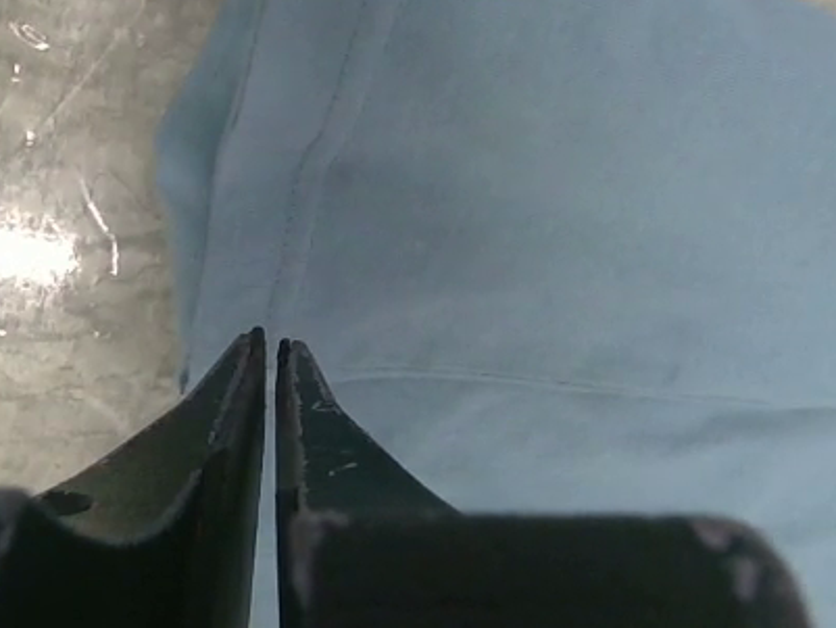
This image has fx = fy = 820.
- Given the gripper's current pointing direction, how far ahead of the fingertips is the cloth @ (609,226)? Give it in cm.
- 5.3 cm.
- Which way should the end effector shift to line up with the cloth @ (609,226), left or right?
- The answer is right.
